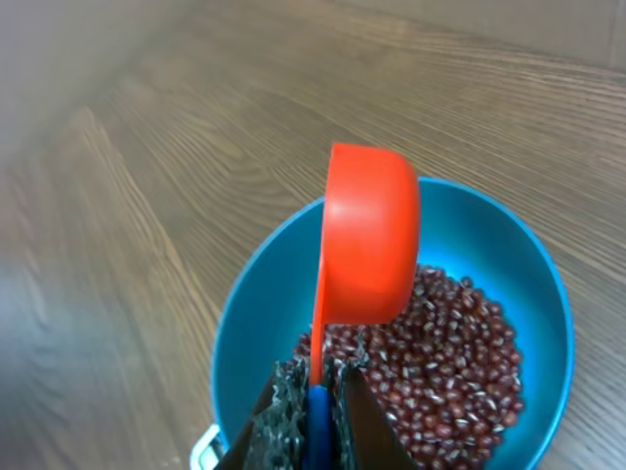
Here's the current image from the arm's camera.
> How far off is the surface at (367, 439) from whoever took this picture? Report lengths in centimeters.
~6.2cm.
> Given 80cm, is the surface at (269, 205) nearer the camera than that? True or false?
True.
> I need to know which of the surface at (552, 150) and the surface at (441, 418) is farther from the camera.
The surface at (552, 150).
> Could you estimate how far the surface at (625, 321) is from the camera? Report lengths in centimeters.
~23.3cm.
> Please tell me the depth of the surface at (154, 43) as seen from the camera. Report lengths in centimeters.
~81.3cm.
> Compute the depth of the surface at (331, 440) in camera coordinates. Report lengths in centimeters.
~7.7cm.
> How far is the surface at (552, 150) from the surface at (331, 440)? Report lengths in centimeters.
~31.4cm.
